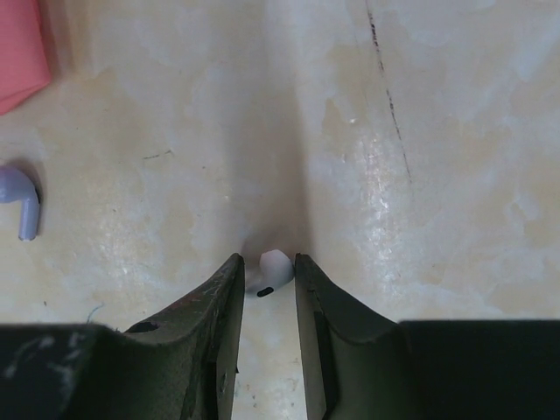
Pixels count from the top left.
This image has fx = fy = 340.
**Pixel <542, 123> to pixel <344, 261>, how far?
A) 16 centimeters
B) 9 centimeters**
B

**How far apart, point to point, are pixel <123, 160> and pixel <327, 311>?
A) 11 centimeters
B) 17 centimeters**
A

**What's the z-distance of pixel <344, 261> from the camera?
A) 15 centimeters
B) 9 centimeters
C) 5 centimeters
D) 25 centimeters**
A

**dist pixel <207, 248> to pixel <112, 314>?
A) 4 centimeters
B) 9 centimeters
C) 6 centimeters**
C

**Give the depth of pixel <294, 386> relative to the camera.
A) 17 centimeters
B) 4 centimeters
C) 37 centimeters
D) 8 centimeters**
A

